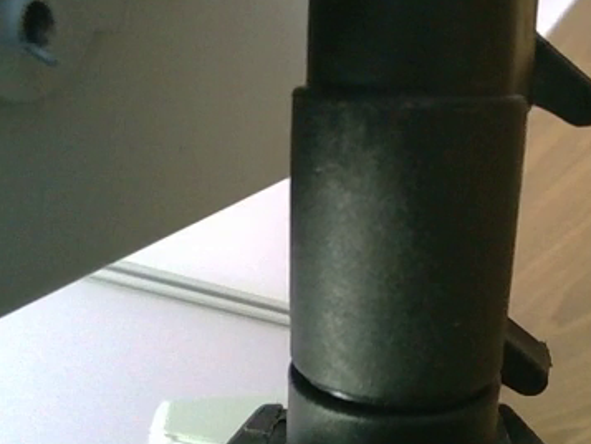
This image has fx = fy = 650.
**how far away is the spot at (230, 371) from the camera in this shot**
911mm.

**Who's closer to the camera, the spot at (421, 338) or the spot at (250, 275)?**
The spot at (421, 338).

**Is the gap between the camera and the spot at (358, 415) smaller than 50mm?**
No.

